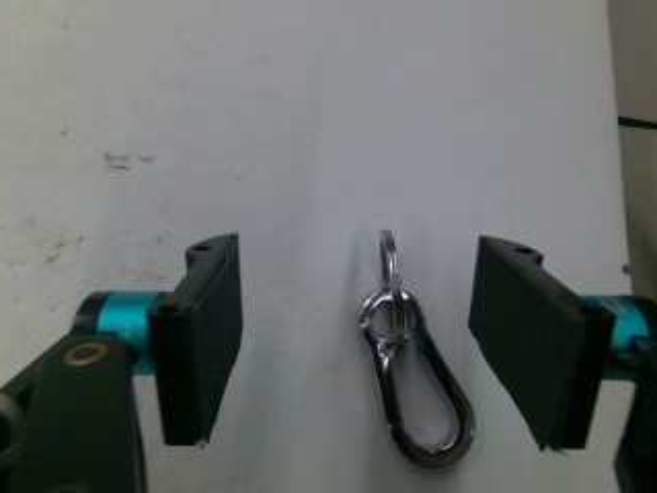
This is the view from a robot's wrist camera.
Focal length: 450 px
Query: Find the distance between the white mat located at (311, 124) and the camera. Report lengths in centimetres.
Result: ~14.7 centimetres
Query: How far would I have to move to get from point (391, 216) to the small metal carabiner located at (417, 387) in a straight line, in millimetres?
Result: ~51 millimetres
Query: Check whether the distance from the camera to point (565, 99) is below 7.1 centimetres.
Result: Nope
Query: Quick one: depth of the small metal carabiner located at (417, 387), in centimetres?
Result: ~12.6 centimetres
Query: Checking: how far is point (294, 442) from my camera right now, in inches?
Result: ~4.7 inches
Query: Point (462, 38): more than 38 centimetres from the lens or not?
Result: Nope
